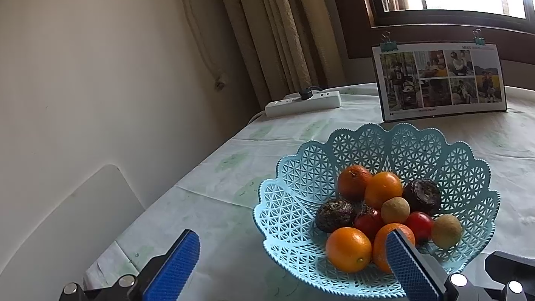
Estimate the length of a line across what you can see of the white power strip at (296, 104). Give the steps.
True span ≈ 19.0 cm
Opposite edges: (264, 109), (340, 98)
Span in the image = √((340 - 264)² + (109 - 98)²) = 77 px
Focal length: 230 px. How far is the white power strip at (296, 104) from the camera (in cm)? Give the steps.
Depth = focal length · true span / span in the image = 230 · 19.0 / 77 = 56.8 cm
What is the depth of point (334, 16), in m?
0.750
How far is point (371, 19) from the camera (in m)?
0.721
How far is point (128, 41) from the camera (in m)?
0.494
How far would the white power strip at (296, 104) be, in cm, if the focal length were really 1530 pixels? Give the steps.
Depth = focal length · true span / span in the image = 1530 · 19.0 / 77 = 377.5 cm
